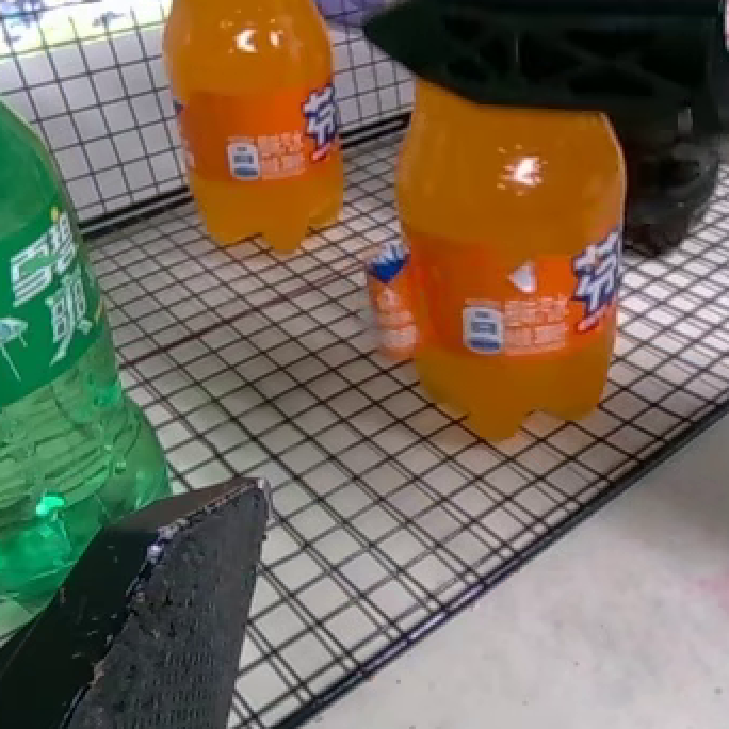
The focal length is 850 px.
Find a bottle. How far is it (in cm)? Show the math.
Location: (246, 43)
Opposite edges: (173, 94), (332, 76)
Size in pixels = sqrt((332 - 173)**2 + (94 - 76)**2) = 160 px
Real size ~ 5.8 cm
Depth = focal length * real size / size in pixels = 850 * 5.8 / 160 = 30.8 cm
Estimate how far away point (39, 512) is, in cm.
19.1
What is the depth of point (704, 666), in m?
0.196
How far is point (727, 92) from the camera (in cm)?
14.8
